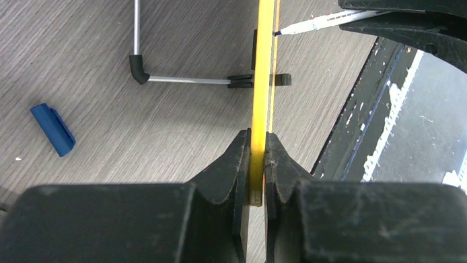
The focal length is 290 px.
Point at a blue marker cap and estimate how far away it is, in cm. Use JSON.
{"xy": [51, 123], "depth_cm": 21.7}
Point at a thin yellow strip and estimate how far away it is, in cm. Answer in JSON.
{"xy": [265, 34], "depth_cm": 11.2}
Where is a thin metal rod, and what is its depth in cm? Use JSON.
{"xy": [154, 79], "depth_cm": 26.5}
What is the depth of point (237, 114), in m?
0.32
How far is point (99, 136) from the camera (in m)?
0.24
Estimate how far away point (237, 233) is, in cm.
8.6
